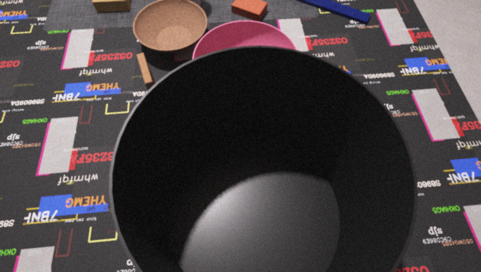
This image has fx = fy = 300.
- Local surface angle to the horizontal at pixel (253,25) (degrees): 86
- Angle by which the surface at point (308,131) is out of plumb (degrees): 2
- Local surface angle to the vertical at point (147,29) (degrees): 46
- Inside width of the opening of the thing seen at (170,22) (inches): 5
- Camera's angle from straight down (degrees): 28
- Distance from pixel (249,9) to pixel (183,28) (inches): 5
